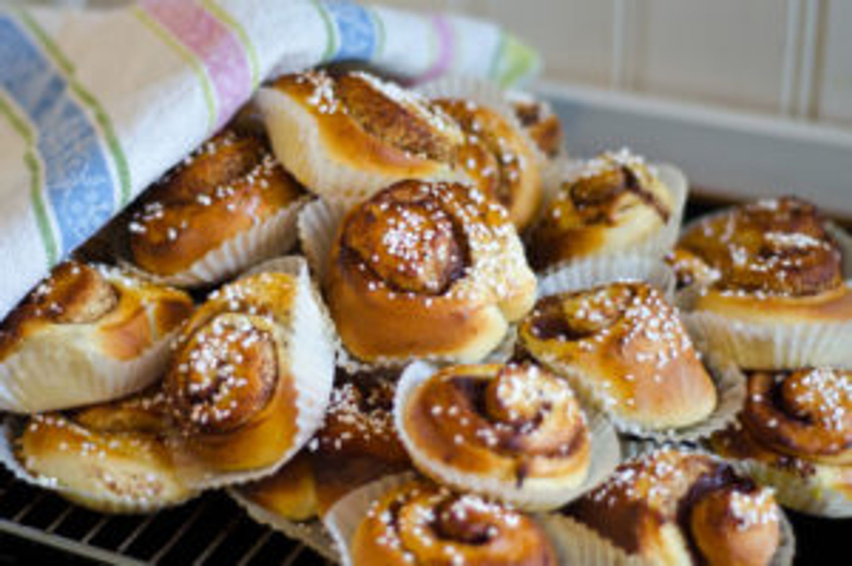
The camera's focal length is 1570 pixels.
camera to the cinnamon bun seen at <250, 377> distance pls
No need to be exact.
56 centimetres
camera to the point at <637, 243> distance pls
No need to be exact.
64 centimetres
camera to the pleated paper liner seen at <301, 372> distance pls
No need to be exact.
57 centimetres
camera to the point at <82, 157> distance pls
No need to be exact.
61 centimetres
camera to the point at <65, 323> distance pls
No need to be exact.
58 centimetres
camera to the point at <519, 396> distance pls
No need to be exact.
53 centimetres
